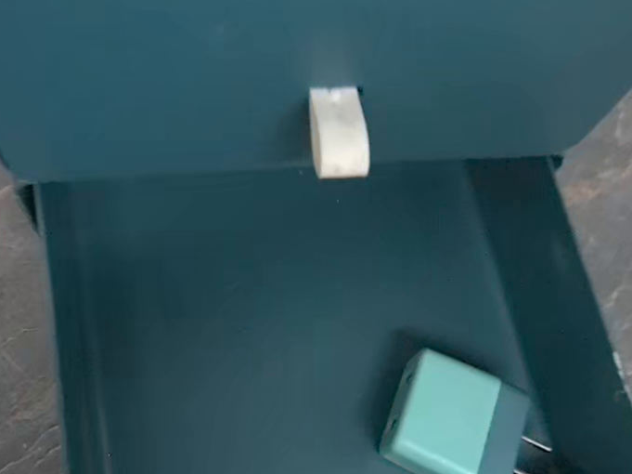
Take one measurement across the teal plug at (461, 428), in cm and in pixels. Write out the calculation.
Real span ≈ 4.9 cm
Edges: (394, 401), (518, 451)
Span in the image = √((518 − 394)² + (451 − 401)²) = 134 px
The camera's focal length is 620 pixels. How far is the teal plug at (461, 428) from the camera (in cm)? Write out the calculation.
Depth = focal length × real span ÷ span in the image = 620 × 4.9 ÷ 134 = 22.7 cm
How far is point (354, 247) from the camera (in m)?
0.276
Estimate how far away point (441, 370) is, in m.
0.237
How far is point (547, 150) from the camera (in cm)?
21.7
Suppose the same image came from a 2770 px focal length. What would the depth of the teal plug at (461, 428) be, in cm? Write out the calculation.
Depth = focal length × real span ÷ span in the image = 2770 × 4.9 ÷ 134 = 101.3 cm
